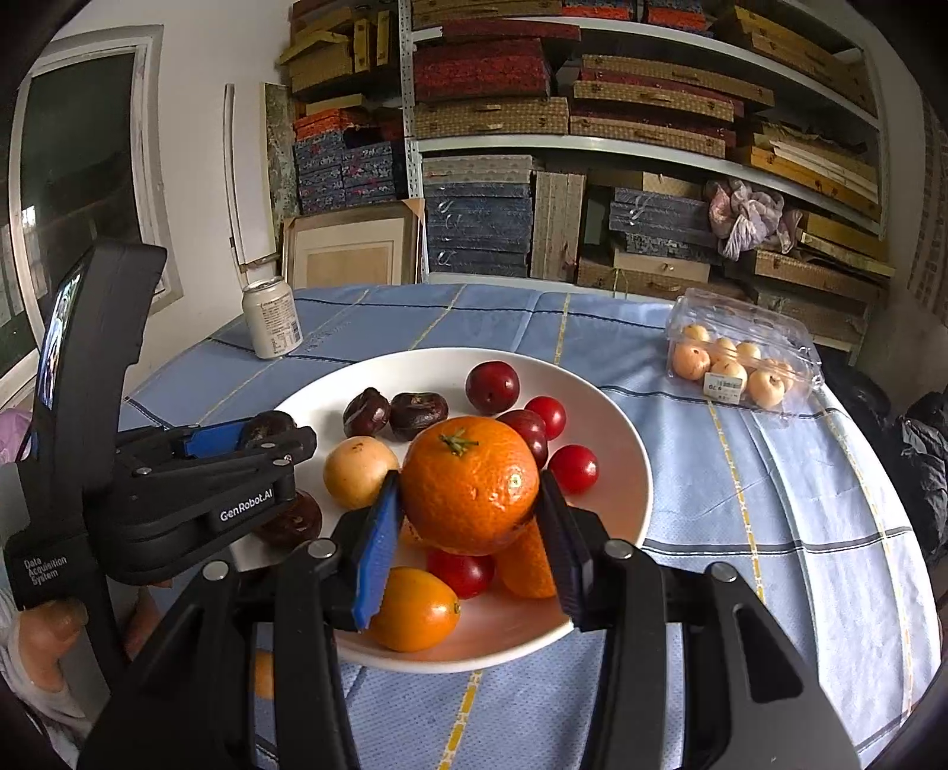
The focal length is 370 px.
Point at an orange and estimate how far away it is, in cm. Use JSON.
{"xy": [468, 471], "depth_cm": 10.5}
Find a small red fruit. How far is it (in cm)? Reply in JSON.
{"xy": [468, 576], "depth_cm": 14.4}
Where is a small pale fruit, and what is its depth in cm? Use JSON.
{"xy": [689, 362], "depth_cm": 30.9}
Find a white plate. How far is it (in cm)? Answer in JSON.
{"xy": [498, 626], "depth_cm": 13.2}
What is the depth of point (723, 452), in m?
0.23
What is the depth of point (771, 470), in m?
0.21
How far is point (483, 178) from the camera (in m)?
1.10
